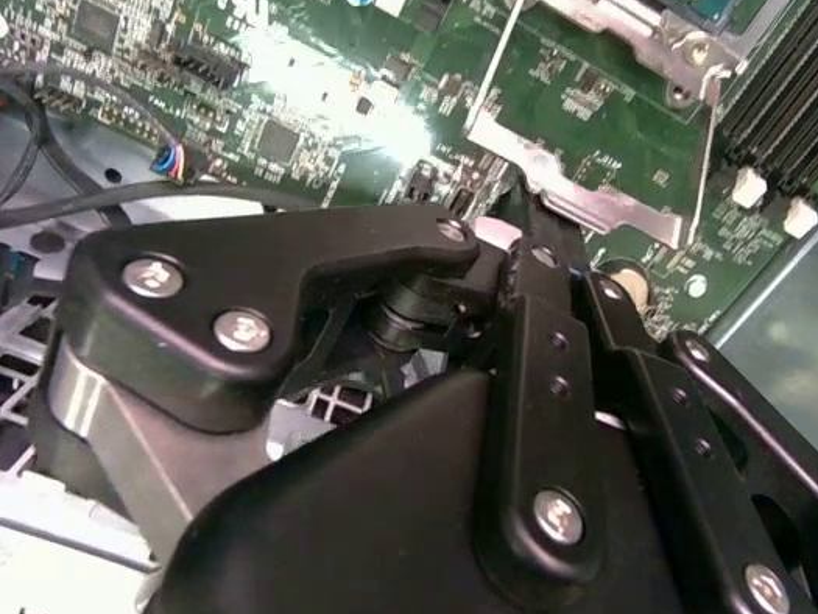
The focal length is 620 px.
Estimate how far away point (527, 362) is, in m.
0.084
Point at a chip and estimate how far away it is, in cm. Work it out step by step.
Location: (95, 25)
Opposite edges: (75, 17), (115, 34)
Apparent size = sqrt((115 - 75)**2 + (34 - 17)**2) = 43 px
Real size ~ 1.2 cm
Depth = focal length * real size / apparent size = 620 * 1.2 / 43 = 17.3 cm
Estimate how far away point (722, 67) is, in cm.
17.8
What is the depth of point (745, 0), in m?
0.170
